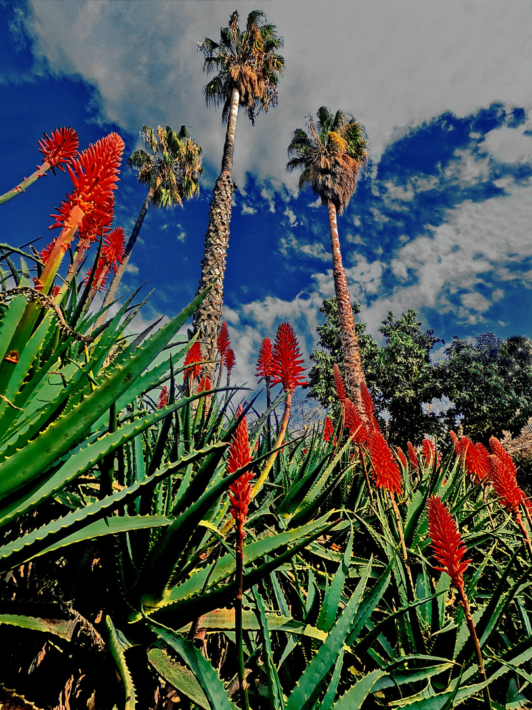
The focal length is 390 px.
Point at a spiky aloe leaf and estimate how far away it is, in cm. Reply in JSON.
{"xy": [229, 589], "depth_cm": 85.3}
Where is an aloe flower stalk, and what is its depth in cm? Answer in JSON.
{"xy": [289, 382], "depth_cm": 144.2}
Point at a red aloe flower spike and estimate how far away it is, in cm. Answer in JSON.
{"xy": [452, 564], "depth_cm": 99.1}
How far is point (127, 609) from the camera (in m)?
0.94
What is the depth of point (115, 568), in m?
0.96
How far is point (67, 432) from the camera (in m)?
0.83
